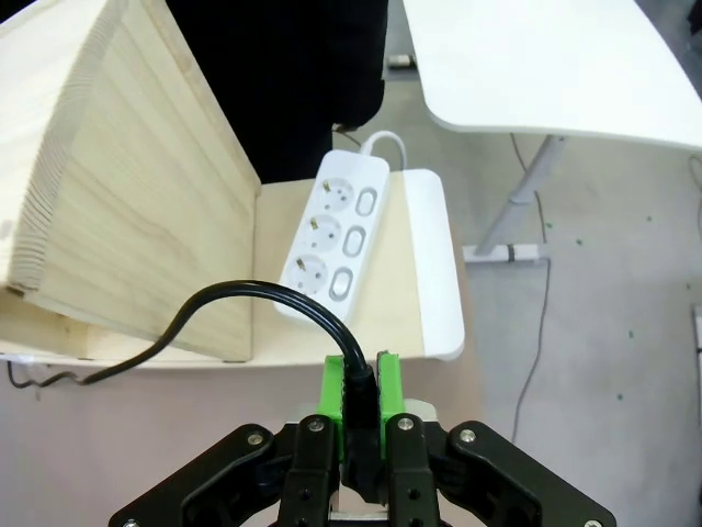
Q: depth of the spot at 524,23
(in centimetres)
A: Approximately 57 cm.
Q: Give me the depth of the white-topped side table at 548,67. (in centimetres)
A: Approximately 53 cm.
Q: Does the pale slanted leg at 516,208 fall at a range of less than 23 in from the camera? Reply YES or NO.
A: NO.
